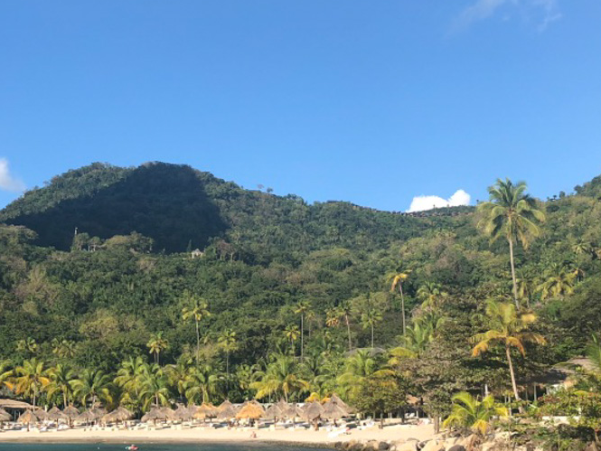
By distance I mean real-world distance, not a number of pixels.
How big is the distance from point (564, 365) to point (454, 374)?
361 inches

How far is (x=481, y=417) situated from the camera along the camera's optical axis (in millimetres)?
40698

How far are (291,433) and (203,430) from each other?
11.1m

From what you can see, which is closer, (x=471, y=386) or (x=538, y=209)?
(x=471, y=386)

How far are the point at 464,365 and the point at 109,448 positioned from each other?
104 ft

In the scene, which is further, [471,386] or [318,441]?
[318,441]

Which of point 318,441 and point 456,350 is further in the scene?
point 318,441

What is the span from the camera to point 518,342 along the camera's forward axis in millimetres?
41474

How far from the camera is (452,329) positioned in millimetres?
45551

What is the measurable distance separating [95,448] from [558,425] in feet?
133

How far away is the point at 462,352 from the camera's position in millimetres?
43947

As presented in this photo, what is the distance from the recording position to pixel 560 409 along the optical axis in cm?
3123

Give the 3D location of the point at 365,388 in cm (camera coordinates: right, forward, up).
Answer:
(585, 5917, -1468)

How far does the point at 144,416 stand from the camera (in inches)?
2953

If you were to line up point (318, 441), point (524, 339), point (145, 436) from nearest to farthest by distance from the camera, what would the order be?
point (524, 339) → point (318, 441) → point (145, 436)

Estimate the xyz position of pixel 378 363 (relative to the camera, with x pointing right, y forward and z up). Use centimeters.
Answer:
(769, 6529, -1376)

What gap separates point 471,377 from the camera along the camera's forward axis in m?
44.3

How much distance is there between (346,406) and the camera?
6463cm

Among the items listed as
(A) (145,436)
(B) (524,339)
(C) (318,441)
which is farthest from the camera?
(A) (145,436)

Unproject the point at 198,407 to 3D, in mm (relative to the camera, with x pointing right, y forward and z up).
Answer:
(-11491, 74127, -20556)

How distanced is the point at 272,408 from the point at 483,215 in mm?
29754

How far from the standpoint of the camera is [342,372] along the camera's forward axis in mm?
72355

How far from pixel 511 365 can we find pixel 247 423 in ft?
119
